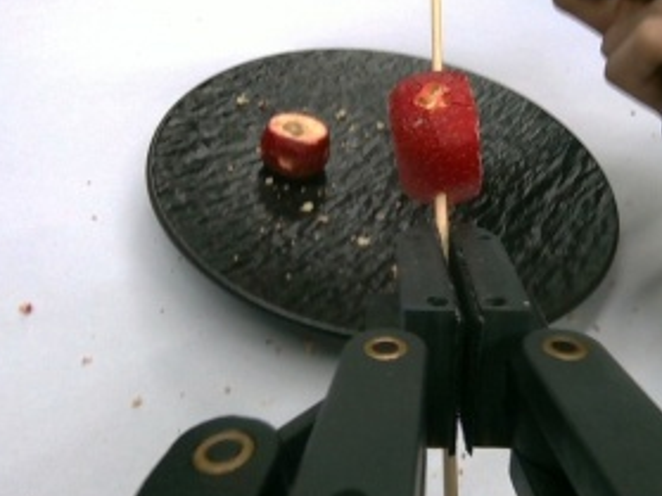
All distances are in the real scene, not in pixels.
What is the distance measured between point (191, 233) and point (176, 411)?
0.061 metres

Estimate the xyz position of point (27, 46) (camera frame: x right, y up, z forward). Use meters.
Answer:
(-0.176, 0.118, 0.319)

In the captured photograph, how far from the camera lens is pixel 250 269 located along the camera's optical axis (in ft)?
0.603

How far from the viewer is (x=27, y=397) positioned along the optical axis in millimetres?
168

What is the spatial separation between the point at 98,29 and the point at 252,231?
0.223 metres

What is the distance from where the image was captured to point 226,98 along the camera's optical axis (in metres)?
0.261

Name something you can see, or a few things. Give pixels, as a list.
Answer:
- thin wooden skewer [435, 8]

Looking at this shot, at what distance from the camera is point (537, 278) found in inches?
7.61

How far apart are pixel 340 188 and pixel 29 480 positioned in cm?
15.0

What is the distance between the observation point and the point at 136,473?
15.4cm

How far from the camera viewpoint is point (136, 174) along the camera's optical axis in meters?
0.245

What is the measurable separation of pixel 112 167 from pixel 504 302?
21.7 cm

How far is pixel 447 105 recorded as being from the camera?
9.9 cm

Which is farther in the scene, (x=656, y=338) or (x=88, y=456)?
(x=656, y=338)

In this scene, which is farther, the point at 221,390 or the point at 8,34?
the point at 8,34

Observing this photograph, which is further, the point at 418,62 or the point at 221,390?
the point at 418,62

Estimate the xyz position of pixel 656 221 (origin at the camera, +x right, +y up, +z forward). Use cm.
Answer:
(17.0, 1.4, 25.1)

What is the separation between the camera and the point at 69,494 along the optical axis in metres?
0.149
